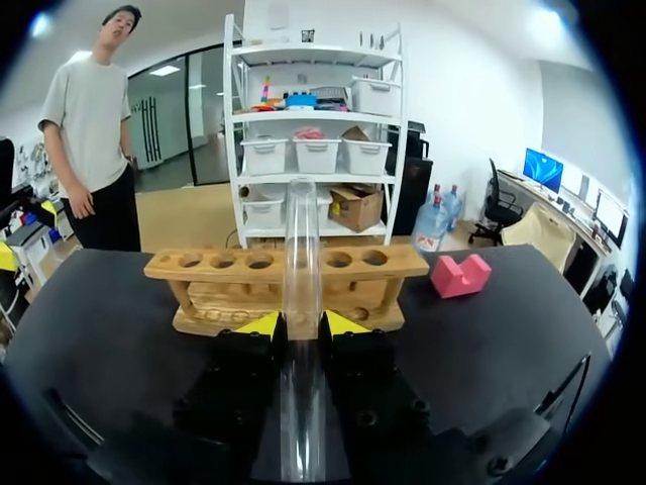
How much farther from the camera is the surface at (186, 94) than the surface at (287, 353) in cm? A rough figure will do. Answer in a sentence.
The extra depth of the surface at (186, 94) over the surface at (287, 353) is 223 centimeters.
Can you tell how far the surface at (335, 75) is from the camera in cm? A rough figure will do. Answer in a sentence.
Looking through the camera, the surface at (335, 75) is about 138 centimeters away.
Which of the surface at (385, 88) and the surface at (425, 206) is at the front, depth-wise? Answer in a sentence.
The nearer to the camera, of the surface at (385, 88) and the surface at (425, 206), is the surface at (385, 88).
Where along the depth axis is the surface at (292, 71), counting from the camera in cm? A rough figure will do. Answer in a sentence.
Seen from the camera, the surface at (292, 71) lies at a depth of 134 centimeters.
Estimate depth: the surface at (290, 146). (Unit: cm) A rough figure will do. Answer in a sentence.
In camera coordinates, the surface at (290, 146) has a depth of 149 centimeters.
Based on this photo, what's the distance between the surface at (287, 353) and the surface at (425, 206) in cm? A rough figure will do. Answer in a sentence.
distance from the surface at (287, 353) to the surface at (425, 206) is roughly 169 centimeters
